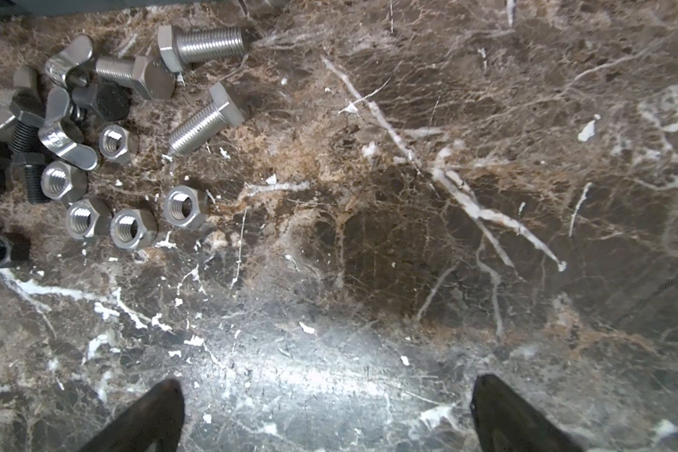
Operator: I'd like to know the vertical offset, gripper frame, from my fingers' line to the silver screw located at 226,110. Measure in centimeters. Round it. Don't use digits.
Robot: six centimetres up
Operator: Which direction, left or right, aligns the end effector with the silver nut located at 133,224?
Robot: left
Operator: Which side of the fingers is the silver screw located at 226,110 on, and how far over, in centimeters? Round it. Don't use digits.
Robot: six centimetres to the left
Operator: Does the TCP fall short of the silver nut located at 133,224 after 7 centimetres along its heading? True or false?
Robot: true
